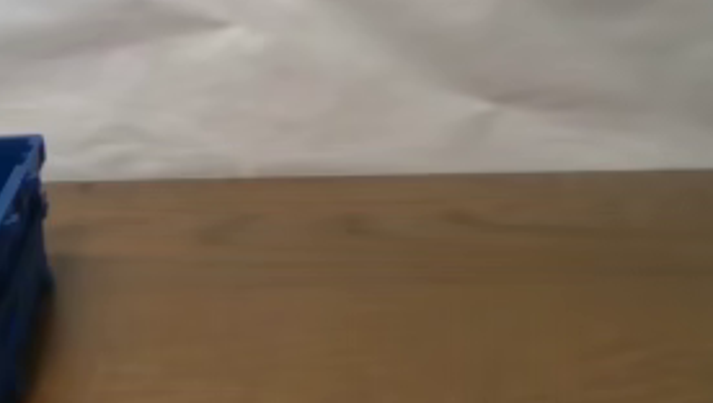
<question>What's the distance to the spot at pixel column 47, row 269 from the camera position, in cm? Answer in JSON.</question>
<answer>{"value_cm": 45.0}</answer>
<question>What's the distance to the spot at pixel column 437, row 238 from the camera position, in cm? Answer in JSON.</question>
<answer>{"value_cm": 55.1}</answer>
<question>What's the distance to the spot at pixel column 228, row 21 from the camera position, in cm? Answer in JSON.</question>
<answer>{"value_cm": 55.8}</answer>
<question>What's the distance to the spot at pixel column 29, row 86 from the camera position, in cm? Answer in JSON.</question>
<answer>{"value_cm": 54.8}</answer>
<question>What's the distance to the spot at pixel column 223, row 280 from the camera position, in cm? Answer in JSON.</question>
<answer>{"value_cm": 48.7}</answer>
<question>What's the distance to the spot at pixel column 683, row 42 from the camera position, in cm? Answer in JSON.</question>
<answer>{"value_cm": 62.5}</answer>
